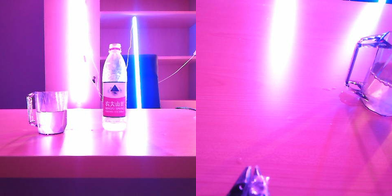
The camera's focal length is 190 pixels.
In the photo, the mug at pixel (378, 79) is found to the right of the gripper.
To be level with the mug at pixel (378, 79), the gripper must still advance 18 centimetres.
